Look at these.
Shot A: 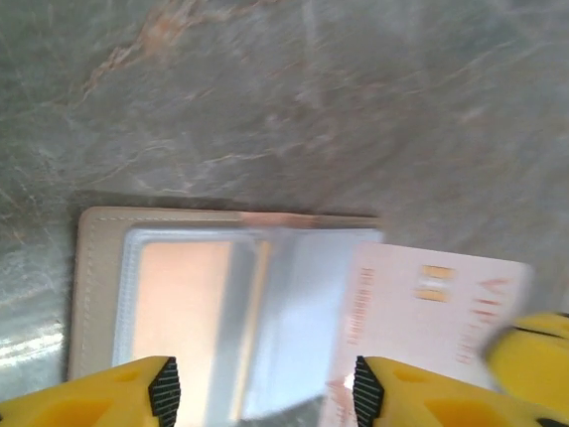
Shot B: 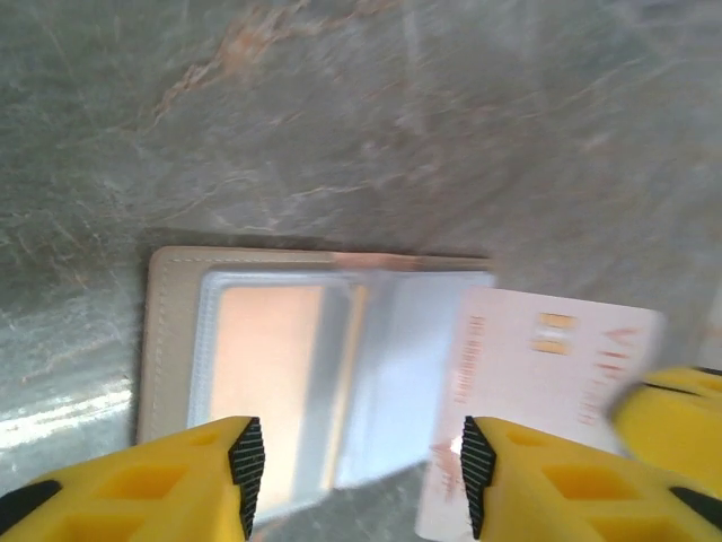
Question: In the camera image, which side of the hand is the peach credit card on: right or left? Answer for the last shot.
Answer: right

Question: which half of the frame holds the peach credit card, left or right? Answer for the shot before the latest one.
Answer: right

